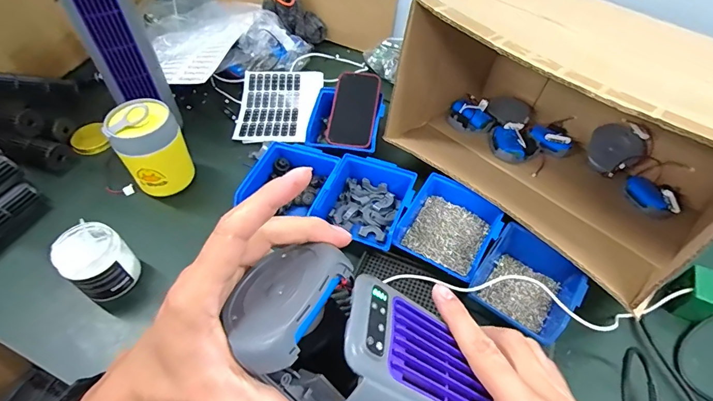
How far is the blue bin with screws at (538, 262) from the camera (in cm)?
51.2
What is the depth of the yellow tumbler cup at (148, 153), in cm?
60.8
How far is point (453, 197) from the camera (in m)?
0.534
